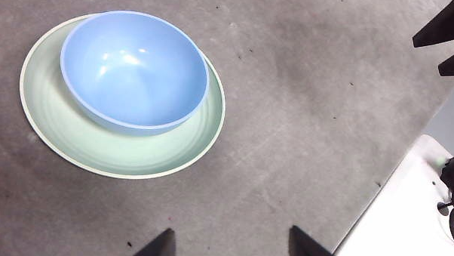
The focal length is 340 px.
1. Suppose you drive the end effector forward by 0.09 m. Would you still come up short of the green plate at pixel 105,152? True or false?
true
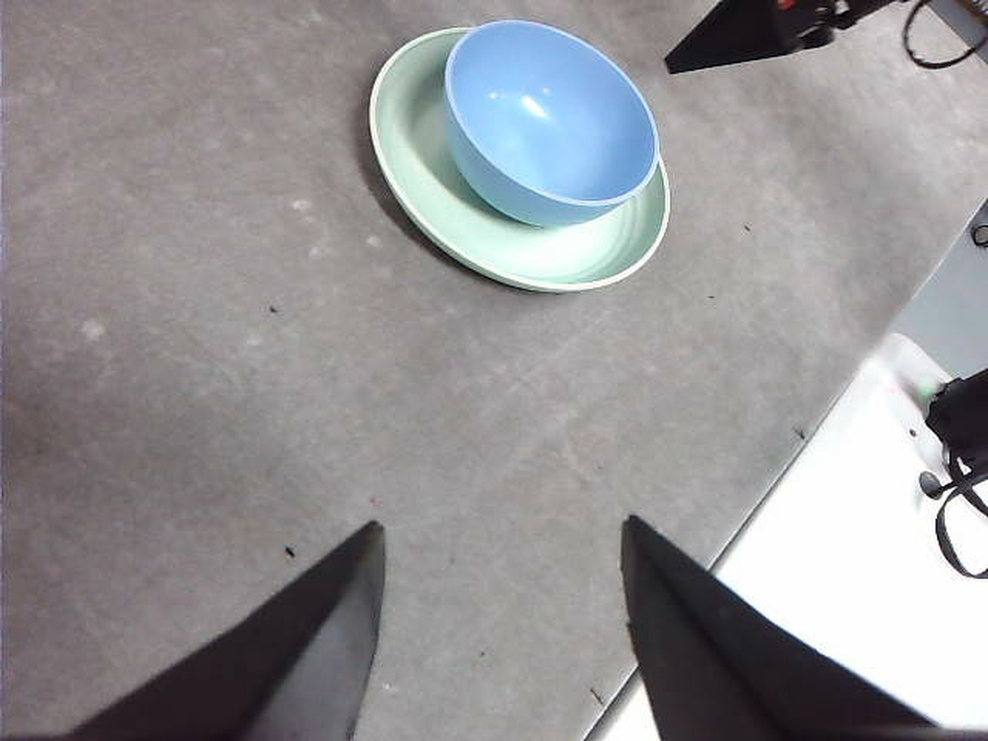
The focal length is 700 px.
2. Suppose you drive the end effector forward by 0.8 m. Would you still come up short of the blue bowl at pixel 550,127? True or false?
false
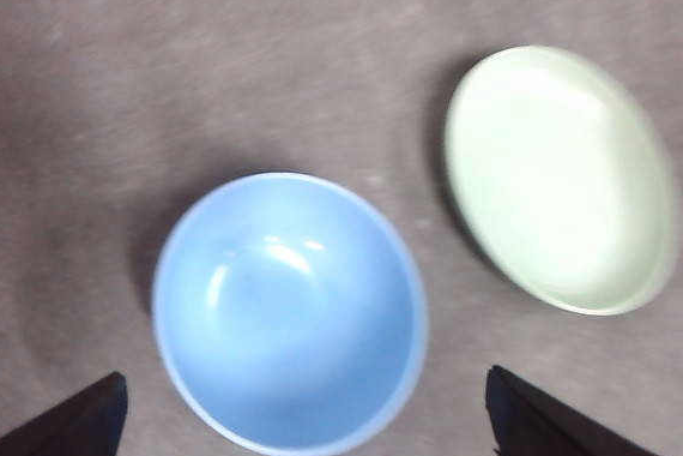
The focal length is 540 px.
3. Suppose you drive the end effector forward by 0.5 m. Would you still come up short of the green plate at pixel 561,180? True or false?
false
